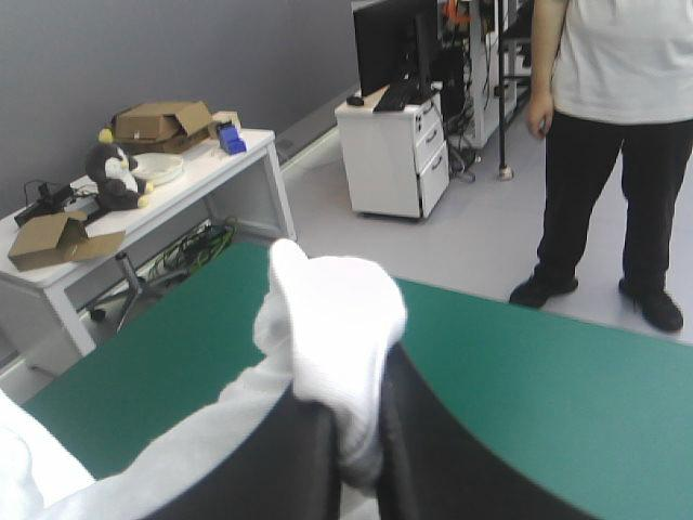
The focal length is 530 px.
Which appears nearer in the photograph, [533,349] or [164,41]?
[533,349]

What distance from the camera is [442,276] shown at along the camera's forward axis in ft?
7.337

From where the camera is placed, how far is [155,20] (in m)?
2.374

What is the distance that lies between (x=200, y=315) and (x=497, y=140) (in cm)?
274.3

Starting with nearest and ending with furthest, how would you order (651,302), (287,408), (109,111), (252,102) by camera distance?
(287,408), (651,302), (109,111), (252,102)

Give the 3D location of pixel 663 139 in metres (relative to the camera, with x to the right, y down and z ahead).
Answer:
(0.853, -0.257, 1.450)

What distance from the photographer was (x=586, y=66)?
1.399 m

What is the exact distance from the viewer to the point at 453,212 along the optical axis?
105.12 inches

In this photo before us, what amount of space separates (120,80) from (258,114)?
86.9 centimetres

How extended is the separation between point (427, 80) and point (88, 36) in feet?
4.702

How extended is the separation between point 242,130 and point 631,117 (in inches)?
61.98

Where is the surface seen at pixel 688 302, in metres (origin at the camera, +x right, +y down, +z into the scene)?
(1.189, 0.236, 1.874)

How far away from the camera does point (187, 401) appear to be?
0.824 meters

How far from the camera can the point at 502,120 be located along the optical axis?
2949 millimetres

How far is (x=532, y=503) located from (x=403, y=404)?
0.097ft

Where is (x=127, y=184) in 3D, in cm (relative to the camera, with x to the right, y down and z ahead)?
(-73.0, -16.8, 180.2)

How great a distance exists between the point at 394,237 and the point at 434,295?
5.264 ft

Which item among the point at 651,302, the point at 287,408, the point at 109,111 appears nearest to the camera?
the point at 287,408

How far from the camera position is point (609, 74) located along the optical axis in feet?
4.510

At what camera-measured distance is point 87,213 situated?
71.61 inches

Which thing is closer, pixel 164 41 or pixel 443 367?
pixel 443 367

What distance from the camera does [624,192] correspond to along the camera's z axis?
5.412ft
